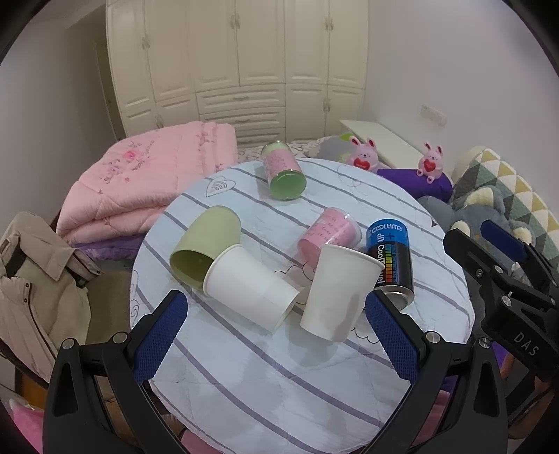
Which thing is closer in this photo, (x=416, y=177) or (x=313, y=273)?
(x=313, y=273)

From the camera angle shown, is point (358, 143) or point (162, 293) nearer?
point (162, 293)

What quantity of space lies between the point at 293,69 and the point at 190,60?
895 millimetres

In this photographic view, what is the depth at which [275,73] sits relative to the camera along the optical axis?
151.0 centimetres

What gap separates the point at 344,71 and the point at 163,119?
5.711 feet

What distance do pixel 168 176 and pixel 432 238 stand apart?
0.922 m

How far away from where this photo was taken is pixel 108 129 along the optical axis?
2.354 metres

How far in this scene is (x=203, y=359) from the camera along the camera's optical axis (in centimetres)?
19.8

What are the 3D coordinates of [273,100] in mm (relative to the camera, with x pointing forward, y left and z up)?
(1695, 16, 1168)

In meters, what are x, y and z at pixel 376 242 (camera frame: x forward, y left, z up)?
(0.252, -0.129, -0.016)

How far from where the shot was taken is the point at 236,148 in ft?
4.072

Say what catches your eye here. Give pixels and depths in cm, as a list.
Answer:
- counter [279,391]: 17.5 cm

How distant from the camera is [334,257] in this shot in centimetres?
19.5

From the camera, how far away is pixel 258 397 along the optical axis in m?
0.170

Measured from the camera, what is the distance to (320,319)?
0.620ft

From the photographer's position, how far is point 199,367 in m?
0.190

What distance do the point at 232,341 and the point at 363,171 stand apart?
1.474 ft

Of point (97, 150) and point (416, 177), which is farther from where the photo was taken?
point (97, 150)
